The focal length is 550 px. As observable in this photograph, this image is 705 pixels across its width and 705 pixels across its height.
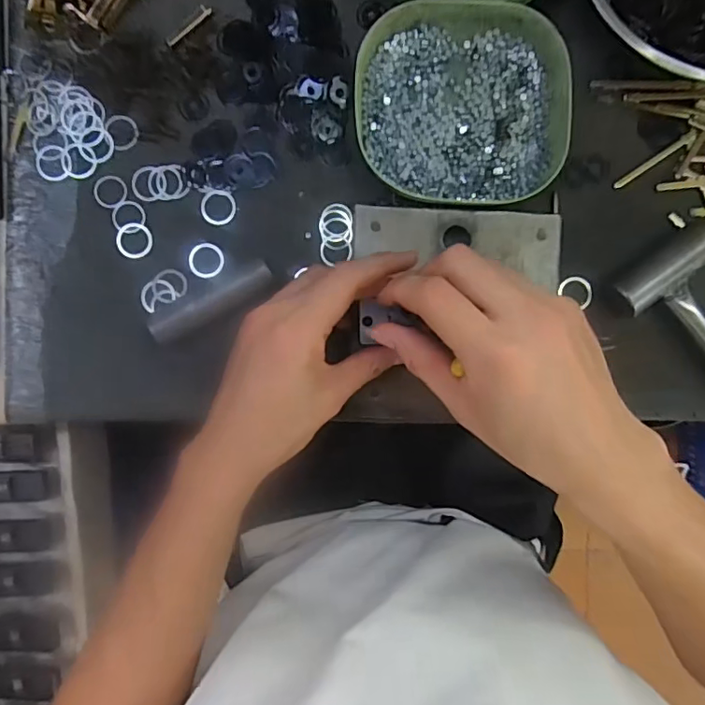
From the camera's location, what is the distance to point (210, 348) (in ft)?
1.35

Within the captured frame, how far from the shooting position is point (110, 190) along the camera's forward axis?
1.308 ft

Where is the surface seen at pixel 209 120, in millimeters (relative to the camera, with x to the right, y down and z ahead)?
(-106, -172, 402)

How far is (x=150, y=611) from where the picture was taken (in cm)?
33.2

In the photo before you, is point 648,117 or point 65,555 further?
point 65,555

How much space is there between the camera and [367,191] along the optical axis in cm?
40.4

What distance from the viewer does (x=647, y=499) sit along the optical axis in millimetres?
295

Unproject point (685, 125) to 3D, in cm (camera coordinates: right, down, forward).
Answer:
(24.8, -16.9, 40.9)

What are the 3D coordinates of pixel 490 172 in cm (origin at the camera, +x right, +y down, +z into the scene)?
(10.1, -13.2, 40.0)

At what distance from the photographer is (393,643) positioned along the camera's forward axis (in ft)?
1.07

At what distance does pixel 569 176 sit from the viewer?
0.41m

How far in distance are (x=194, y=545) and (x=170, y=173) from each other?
0.26 m

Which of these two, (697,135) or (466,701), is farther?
(697,135)

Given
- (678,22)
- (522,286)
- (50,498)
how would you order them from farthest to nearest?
(50,498)
(678,22)
(522,286)

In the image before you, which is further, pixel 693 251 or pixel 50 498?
pixel 50 498

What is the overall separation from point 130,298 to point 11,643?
0.40 metres

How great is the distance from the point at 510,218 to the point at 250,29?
0.23 meters

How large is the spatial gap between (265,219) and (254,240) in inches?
0.69

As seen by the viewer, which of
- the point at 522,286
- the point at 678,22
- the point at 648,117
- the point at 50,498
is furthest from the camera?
the point at 50,498

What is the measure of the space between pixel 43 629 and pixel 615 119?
680 mm

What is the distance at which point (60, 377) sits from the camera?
0.40m

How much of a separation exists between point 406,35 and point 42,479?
510mm

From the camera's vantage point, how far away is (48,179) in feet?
1.30
